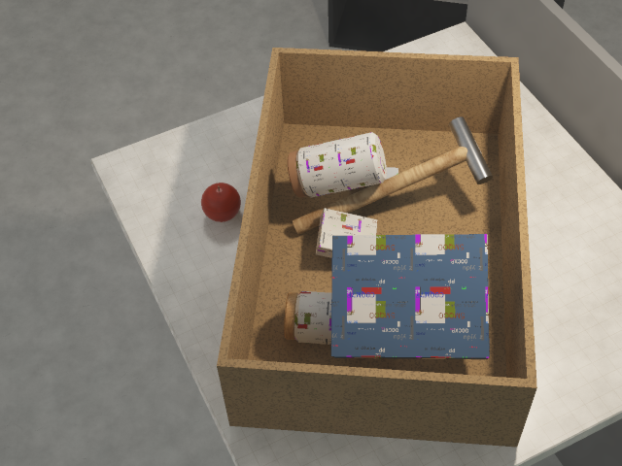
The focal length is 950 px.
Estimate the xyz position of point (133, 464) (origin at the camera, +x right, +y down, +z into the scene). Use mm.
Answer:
(-426, 557, 2277)

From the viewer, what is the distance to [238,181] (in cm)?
161.0

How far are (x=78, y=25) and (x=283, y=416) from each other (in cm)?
233.1

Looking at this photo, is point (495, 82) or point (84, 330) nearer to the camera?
point (495, 82)

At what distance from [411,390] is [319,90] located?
2.017ft

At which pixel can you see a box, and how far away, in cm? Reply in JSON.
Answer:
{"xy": [410, 296], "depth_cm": 128.6}

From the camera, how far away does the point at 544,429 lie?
1.316 m

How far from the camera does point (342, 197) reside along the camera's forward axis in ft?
5.175

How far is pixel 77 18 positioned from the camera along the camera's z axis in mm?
3292

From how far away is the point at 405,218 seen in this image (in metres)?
1.546

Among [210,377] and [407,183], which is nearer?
[210,377]

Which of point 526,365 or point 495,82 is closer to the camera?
point 526,365

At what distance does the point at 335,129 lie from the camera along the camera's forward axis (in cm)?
167.3

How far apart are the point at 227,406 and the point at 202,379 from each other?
0.353 ft

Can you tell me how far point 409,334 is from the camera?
1.278m

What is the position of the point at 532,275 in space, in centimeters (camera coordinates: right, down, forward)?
(34.4, 6.6, 147.4)

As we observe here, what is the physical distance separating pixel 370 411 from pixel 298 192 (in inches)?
15.39

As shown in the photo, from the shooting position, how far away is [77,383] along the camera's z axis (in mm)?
2416

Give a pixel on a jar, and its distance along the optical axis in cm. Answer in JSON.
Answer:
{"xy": [337, 166], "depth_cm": 145.1}
